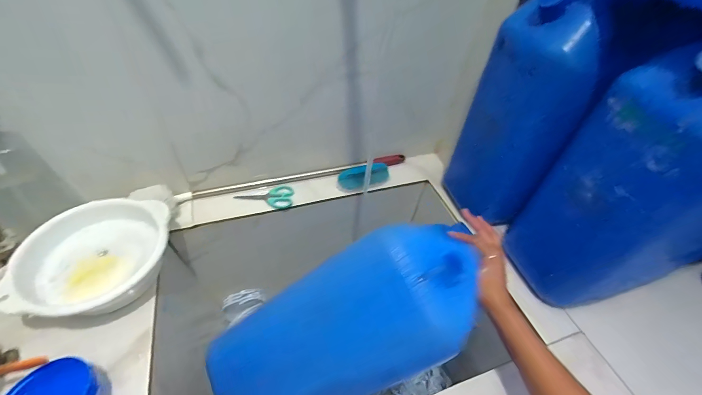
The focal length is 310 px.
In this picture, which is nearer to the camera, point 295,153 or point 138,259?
point 138,259

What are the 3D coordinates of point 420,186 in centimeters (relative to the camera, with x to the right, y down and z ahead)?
(17.6, -2.7, 79.2)

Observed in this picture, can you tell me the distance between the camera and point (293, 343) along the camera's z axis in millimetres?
455

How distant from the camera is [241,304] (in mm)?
826

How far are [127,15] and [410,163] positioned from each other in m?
0.601

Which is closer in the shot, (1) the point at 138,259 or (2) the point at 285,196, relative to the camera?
(1) the point at 138,259

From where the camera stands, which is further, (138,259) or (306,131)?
(306,131)

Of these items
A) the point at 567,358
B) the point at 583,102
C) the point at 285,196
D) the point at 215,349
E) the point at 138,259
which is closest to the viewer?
the point at 583,102

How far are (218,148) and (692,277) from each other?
1.013 meters

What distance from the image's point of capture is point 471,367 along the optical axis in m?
0.764

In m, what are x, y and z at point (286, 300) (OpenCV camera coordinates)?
(-0.096, 0.153, 0.461)

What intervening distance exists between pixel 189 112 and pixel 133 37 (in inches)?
5.26

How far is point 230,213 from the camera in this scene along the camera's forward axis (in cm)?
65.6

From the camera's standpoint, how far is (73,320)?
0.459m

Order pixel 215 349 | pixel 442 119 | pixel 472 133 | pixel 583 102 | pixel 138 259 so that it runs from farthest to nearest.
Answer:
pixel 442 119 → pixel 472 133 → pixel 138 259 → pixel 215 349 → pixel 583 102

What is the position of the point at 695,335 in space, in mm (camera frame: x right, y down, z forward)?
(779, 312, 706)

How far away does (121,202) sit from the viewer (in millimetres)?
533

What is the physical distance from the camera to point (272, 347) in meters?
0.458

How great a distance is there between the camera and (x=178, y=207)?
2.087 ft

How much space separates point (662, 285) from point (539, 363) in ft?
1.864

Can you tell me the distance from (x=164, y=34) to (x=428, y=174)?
1.915ft

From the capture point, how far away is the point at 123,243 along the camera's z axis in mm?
542

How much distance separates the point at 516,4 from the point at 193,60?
0.530m
